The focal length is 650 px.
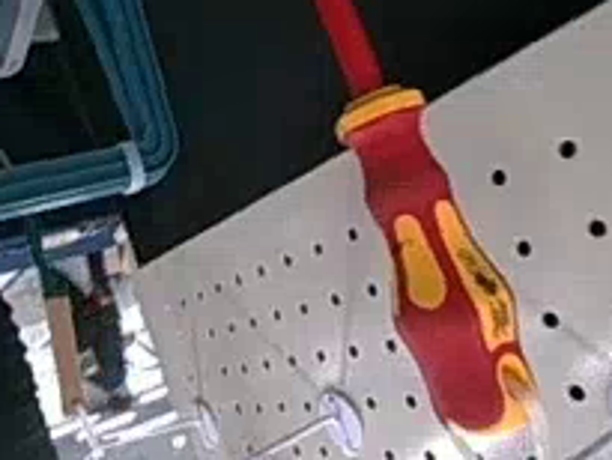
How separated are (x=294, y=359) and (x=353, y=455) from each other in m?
0.07

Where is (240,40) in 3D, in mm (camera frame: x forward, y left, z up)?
(398, 41, 115)

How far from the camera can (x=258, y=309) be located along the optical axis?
41.0cm

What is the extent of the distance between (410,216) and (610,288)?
0.10 metres

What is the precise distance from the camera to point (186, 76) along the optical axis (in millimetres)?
451

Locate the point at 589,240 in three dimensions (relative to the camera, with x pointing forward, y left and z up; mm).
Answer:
(243, -97, -4)

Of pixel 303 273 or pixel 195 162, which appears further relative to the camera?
pixel 195 162

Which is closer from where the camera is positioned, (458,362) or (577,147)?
(458,362)

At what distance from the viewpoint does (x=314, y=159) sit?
1.211 ft

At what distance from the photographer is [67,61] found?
0.57 meters

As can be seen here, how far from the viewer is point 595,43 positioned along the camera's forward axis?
22.9 centimetres

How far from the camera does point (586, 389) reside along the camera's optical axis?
0.26m

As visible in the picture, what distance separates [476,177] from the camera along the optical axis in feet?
0.89

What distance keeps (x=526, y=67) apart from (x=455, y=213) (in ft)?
0.30

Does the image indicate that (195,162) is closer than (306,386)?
No

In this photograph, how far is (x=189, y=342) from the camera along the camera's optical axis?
492mm

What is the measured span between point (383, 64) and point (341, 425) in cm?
19.4

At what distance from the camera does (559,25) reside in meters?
0.25

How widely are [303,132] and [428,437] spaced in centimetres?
17.5

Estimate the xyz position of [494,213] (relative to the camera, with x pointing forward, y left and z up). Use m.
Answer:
(0.269, -0.072, 0.006)

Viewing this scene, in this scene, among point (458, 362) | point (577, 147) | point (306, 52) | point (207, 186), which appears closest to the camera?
point (458, 362)

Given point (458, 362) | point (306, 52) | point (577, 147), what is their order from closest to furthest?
point (458, 362) < point (577, 147) < point (306, 52)

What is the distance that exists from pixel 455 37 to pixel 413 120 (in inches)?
4.41
